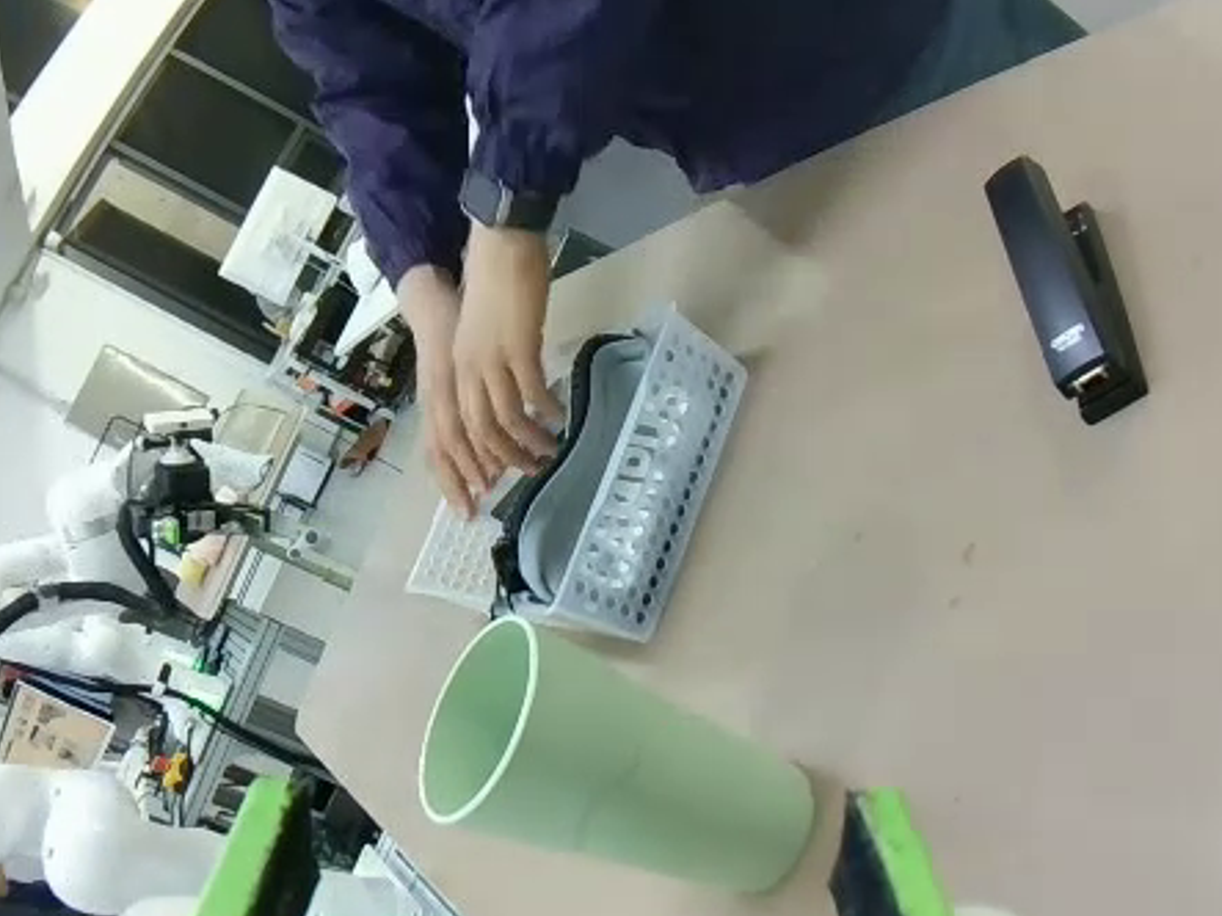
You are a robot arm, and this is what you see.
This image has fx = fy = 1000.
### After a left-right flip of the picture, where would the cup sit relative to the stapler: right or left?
right

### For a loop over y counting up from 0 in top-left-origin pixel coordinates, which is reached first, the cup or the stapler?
the stapler

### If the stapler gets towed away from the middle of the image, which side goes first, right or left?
right

